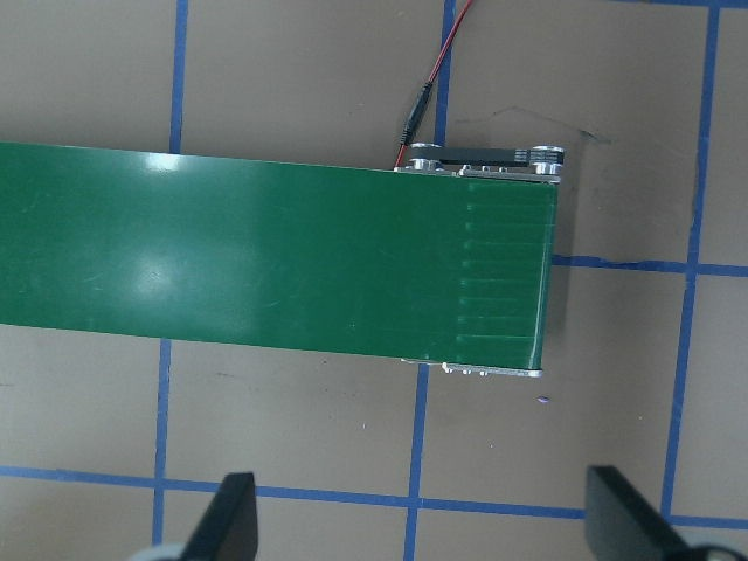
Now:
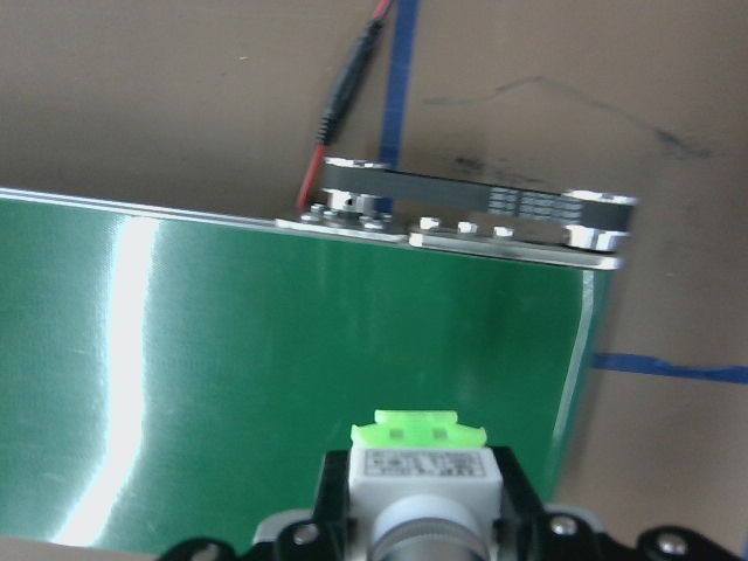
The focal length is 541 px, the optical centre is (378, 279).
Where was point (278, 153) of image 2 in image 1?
[380, 152]
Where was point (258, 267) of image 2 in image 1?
[386, 189]
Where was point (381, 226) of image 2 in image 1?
[442, 169]
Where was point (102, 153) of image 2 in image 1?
[285, 157]
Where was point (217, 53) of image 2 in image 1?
[348, 103]
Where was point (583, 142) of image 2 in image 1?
[542, 137]
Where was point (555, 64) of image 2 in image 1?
[523, 99]
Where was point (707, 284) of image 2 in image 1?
[621, 212]
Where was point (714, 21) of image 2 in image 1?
[602, 73]
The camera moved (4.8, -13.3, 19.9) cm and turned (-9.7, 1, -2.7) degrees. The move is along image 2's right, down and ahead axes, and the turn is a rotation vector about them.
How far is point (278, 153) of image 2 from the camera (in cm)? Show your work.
Match in image 1: (380, 152)
Lens distortion: small
With the camera's turn undone = (380, 152) rotated by (9.7, -1, 2.7) degrees = (379, 50)
Shift in y = 50 - 153 = -103 px
Pixels from centre = 50 - 279 = -229 px
Depth = (focal length × move down - pixels from centre × move ahead) / shift = (541 × (-13.3) - (-229) × 19.9) / (-103) = (-7195.3 - (-4557.1)) / (-103) = -2638.2 / (-103) = 25.6 cm
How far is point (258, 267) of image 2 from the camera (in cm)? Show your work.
Match in image 1: (386, 189)
Lens distortion: small
With the camera's turn undone = (386, 189) rotated by (9.7, -1, 2.7) degrees = (383, 92)
Shift in y = 92 - 267 = -175 px
Pixels from centre = 92 - 279 = -187 px
Depth = (focal length × move down - pixels from centre × move ahead) / shift = (541 × (-13.3) - (-187) × 19.9) / (-175) = (-7195.3 - (-3721.3)) / (-175) = -3474 / (-175) = 19.9 cm
